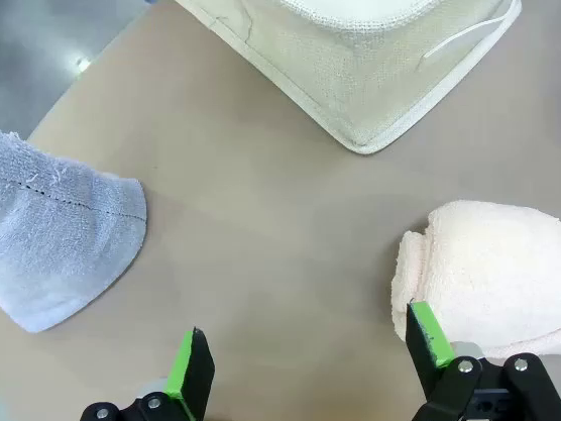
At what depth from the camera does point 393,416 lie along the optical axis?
0.22 metres

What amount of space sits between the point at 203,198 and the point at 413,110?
0.16m

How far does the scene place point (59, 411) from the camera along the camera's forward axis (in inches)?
10.63

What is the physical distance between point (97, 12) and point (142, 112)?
1660mm

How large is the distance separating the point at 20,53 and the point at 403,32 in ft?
7.34

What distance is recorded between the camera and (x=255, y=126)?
266 millimetres

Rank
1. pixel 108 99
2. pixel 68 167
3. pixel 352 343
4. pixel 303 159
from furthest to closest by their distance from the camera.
pixel 108 99 > pixel 303 159 > pixel 352 343 > pixel 68 167

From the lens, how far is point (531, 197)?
0.22 meters

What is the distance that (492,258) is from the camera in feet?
0.51

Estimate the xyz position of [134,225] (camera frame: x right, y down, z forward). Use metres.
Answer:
(-0.107, 0.011, 0.253)

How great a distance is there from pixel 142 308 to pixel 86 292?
0.167 ft

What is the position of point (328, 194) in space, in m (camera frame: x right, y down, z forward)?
(0.033, -0.011, 0.250)

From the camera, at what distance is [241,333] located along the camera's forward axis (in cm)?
24.9

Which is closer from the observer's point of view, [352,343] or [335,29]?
[335,29]

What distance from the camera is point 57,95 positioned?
56.05 inches

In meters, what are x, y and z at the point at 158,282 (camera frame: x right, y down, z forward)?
(-0.093, 0.055, 0.265)

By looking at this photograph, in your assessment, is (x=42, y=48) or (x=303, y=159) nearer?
(x=303, y=159)

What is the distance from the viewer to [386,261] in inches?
9.35

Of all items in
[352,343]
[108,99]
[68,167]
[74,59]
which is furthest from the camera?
[74,59]

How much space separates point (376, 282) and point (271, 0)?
18.2 cm

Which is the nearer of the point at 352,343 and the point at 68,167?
the point at 68,167

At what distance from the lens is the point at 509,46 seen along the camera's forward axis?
23.6 cm

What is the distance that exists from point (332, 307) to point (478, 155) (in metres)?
0.15
